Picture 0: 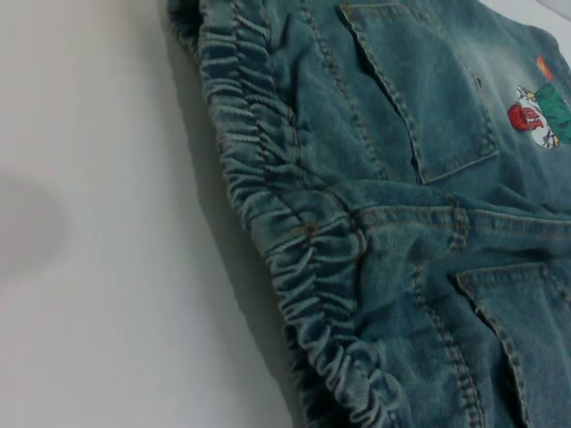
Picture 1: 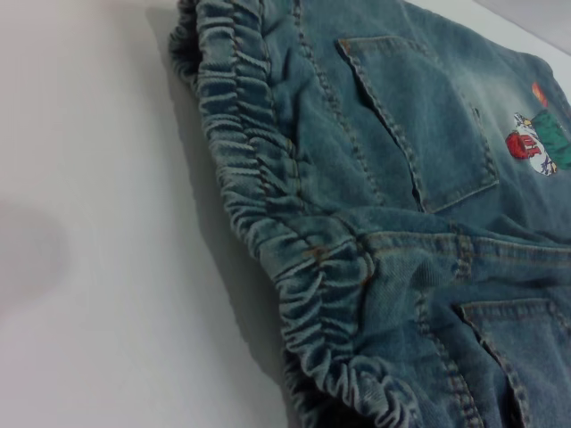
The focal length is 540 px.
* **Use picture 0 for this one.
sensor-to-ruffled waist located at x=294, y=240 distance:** 212 millimeters
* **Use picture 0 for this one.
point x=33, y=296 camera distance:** 170 millimeters
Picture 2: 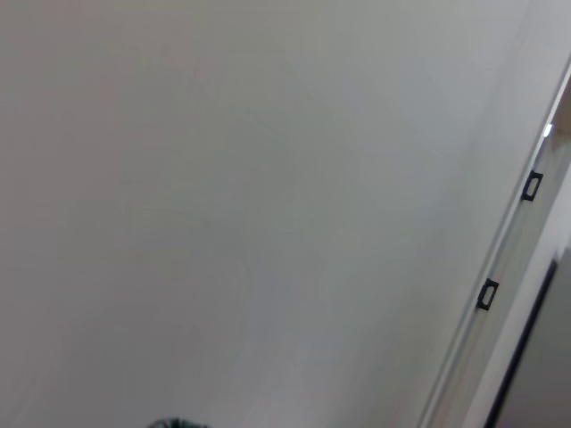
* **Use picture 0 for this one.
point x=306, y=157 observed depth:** 251 millimeters
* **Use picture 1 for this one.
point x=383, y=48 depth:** 351 millimeters
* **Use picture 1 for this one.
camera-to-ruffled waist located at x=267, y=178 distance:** 226 millimeters
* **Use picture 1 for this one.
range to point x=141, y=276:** 198 millimeters
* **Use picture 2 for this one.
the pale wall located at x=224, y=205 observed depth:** 445 millimeters
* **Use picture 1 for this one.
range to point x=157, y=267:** 203 millimeters
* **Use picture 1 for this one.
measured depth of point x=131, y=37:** 245 millimeters
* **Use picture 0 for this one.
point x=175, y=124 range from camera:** 231 millimeters
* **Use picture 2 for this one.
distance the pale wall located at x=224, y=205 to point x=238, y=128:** 64 millimeters
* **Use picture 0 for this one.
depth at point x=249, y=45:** 250 millimeters
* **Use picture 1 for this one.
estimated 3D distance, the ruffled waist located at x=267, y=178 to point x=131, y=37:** 91 millimeters
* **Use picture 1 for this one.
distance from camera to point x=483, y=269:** 284 millimeters
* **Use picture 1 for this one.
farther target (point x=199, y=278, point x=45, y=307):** point x=199, y=278
